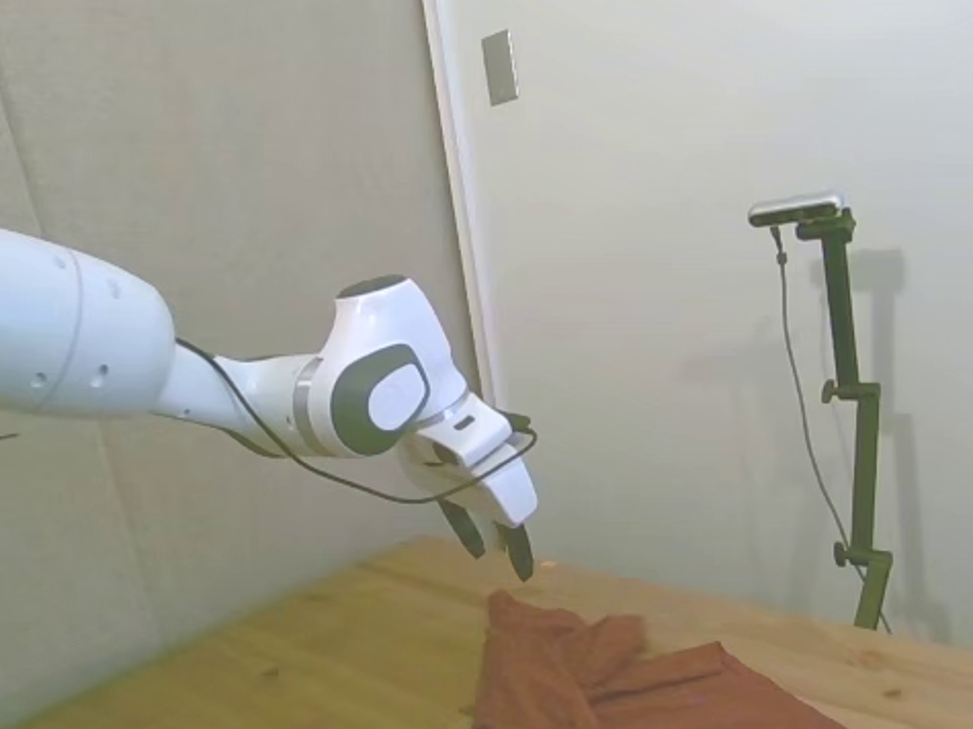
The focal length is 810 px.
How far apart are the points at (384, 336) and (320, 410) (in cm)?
8.9
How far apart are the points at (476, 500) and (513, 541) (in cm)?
6.2
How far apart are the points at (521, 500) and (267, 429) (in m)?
0.24
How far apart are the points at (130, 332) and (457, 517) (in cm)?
45.9
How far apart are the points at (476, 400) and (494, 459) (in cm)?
6.8
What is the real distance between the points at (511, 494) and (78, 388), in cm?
38.3
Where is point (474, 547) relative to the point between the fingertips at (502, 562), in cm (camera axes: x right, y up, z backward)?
-3.4, 1.4, -2.1
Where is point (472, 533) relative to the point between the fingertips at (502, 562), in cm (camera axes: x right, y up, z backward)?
-3.6, 3.1, -1.5
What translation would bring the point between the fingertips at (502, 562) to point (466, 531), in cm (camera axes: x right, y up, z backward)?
-4.2, 3.4, -0.9
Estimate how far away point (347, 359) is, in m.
0.68
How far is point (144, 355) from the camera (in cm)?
51.5
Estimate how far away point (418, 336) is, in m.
0.73
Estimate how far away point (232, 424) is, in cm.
71.8
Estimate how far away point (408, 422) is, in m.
0.70
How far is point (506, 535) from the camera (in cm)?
82.6
